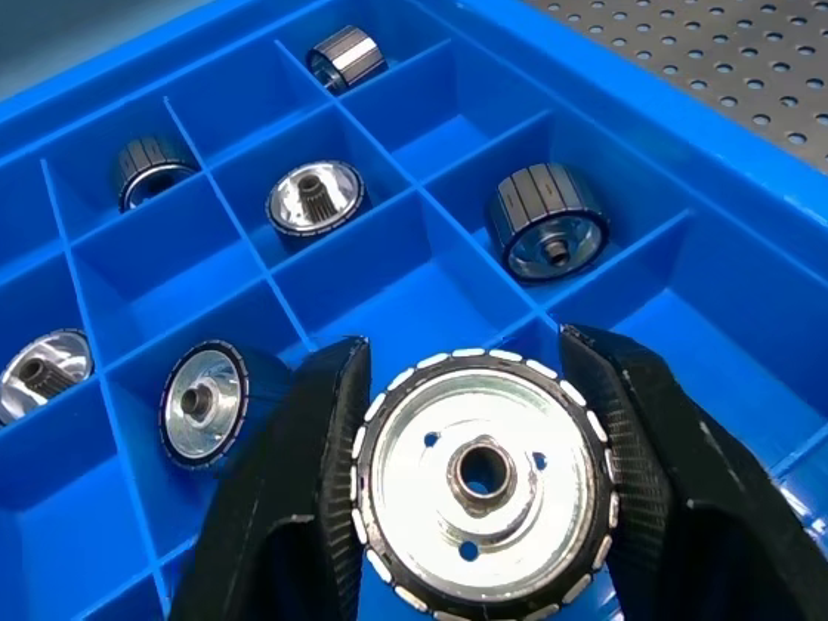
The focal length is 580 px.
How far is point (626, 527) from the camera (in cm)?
7.8
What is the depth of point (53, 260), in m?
0.18
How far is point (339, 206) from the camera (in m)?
0.19
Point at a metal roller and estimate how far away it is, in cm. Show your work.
Pixel: (484, 475)
Opposite edges: (352, 482), (612, 486)
Size in the image = √((612 − 352)² + (486 − 482)²) = 260 px
Real size ≈ 3.6 cm
Distance = focal length × real size ÷ size in the image = 580 × 3.6 ÷ 260 = 8.0 cm
